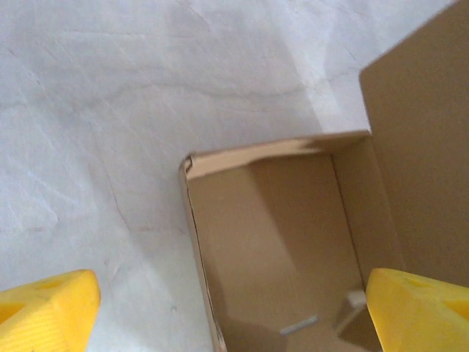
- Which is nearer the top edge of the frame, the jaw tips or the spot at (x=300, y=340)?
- The jaw tips are nearer the top of the frame than the spot at (x=300, y=340).
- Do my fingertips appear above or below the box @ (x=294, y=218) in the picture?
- In the picture, the fingertips are below the box @ (x=294, y=218).
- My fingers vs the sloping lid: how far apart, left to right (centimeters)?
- 11.7 centimetres right to line up with the sloping lid.
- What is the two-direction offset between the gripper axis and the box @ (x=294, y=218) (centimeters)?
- The alignment correction needed for the box @ (x=294, y=218) in the gripper's own frame is 5.7 centimetres right and 7.4 centimetres down.
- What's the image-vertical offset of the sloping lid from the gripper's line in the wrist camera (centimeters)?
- Move 4.4 centimetres up.
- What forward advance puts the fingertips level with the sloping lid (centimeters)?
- Something like 11.8 centimetres.
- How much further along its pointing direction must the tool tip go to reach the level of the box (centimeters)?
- 14.7 centimetres forward.
